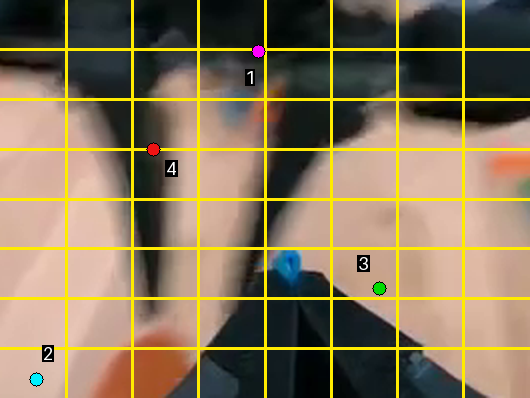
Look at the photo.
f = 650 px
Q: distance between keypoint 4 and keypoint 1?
The actual distance between keypoint 4 and keypoint 1 is close to 4.2 centimetres.

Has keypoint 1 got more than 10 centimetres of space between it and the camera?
Yes.

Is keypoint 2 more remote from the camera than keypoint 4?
Yes.

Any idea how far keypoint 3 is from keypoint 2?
The vector from keypoint 3 to keypoint 2 has a length of 20.6 centimetres.

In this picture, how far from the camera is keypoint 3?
The range from the camera to keypoint 3 is 40.3 centimetres.

